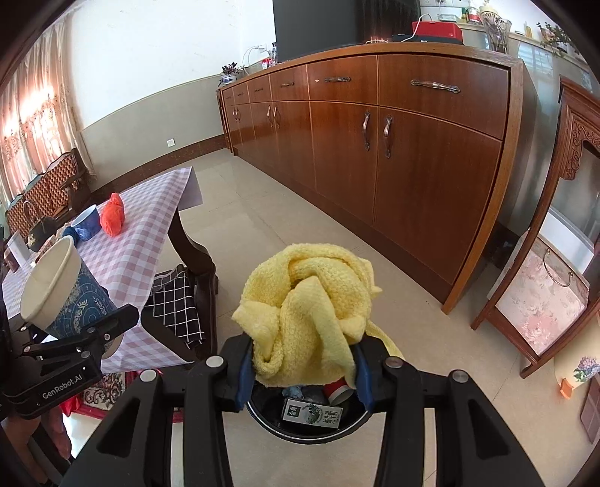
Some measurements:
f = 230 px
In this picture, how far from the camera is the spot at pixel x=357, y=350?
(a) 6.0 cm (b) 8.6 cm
(b) 8.6 cm
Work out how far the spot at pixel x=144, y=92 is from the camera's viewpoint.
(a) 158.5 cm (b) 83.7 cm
(a) 158.5 cm
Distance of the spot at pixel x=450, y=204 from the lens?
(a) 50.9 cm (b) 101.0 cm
(a) 50.9 cm
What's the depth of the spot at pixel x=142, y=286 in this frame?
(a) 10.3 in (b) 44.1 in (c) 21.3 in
(a) 10.3 in
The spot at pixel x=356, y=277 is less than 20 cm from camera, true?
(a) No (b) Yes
(b) Yes
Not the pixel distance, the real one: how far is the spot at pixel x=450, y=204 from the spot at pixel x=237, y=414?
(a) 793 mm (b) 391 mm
(a) 793 mm
